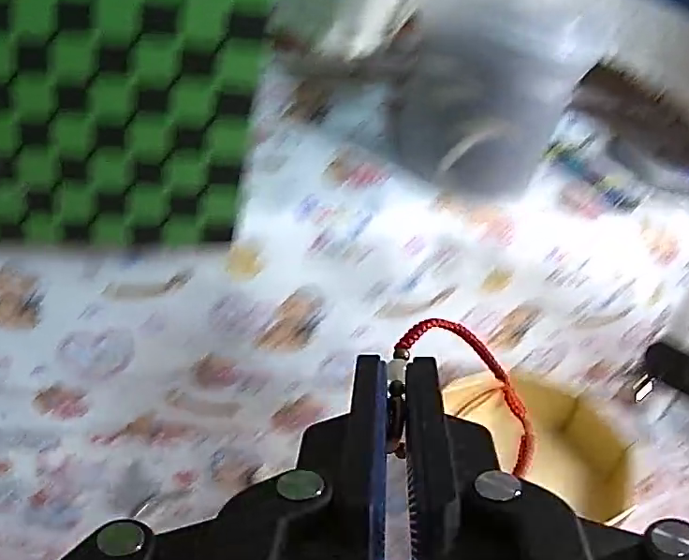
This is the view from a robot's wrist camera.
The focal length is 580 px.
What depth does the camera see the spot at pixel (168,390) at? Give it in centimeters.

I'd estimate 28.3 cm.

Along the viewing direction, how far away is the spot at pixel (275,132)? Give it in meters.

I'd estimate 0.293 m.

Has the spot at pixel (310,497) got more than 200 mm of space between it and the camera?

No.

